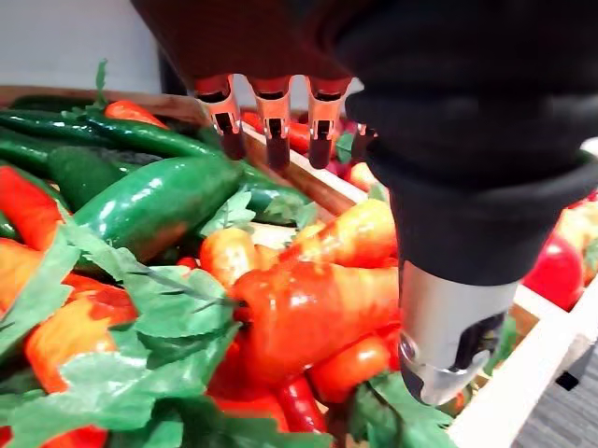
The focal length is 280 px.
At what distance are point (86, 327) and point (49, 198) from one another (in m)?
0.158

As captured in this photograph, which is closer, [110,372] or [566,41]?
[566,41]

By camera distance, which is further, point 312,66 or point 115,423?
point 312,66

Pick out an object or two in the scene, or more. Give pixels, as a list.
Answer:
- green pepper [160,201]

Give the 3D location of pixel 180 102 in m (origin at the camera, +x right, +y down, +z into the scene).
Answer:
(-0.205, -0.212, 0.460)

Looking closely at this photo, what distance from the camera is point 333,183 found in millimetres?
260

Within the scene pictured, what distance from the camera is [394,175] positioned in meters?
0.062

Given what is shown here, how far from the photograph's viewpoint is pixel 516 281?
0.067 m

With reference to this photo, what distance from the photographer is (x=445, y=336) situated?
0.076 meters

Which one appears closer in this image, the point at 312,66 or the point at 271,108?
the point at 312,66

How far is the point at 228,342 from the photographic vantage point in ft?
0.287

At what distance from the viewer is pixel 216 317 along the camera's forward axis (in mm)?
92

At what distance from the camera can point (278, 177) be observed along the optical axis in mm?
315

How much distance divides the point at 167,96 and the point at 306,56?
477 mm

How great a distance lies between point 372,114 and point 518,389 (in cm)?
13.4

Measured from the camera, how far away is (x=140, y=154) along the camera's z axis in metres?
0.296

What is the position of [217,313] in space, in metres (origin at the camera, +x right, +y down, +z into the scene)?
(-0.030, 0.027, 0.094)

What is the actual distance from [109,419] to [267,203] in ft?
0.650
